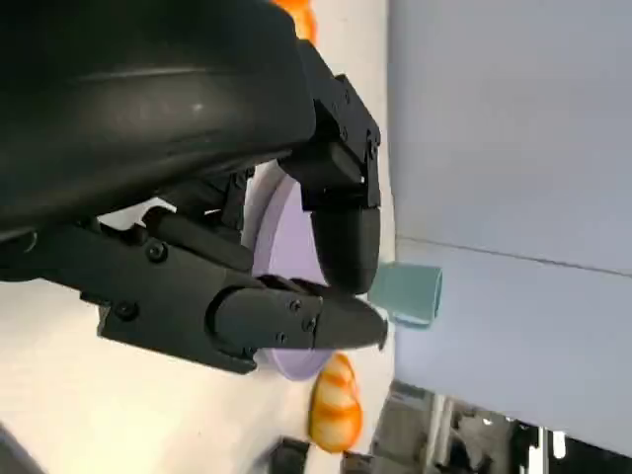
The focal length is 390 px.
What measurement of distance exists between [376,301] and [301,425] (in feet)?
0.689

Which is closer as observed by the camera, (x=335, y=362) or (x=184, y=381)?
(x=184, y=381)

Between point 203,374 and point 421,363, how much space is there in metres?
0.632

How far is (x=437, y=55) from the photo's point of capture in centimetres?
51.7

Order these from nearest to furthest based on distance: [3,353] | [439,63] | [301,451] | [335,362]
[3,353] < [301,451] < [335,362] < [439,63]

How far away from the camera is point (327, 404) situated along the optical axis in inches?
16.37

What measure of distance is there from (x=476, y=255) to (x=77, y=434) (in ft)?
1.919

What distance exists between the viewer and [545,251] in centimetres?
57.4

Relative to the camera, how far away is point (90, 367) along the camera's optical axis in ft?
0.583

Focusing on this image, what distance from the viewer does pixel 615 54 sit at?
0.434m

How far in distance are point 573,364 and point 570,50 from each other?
0.486 m

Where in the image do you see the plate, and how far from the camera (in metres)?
(296, 367), 0.342 metres

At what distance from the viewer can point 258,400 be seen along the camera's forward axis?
329mm

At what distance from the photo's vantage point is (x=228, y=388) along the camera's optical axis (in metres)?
0.285

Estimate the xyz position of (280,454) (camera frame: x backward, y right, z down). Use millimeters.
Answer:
(-349, -36, 196)

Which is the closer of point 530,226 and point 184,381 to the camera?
point 184,381

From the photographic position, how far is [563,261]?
1.862 ft

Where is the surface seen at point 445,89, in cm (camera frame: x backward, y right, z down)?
(-53.4, 17.2, -20.7)
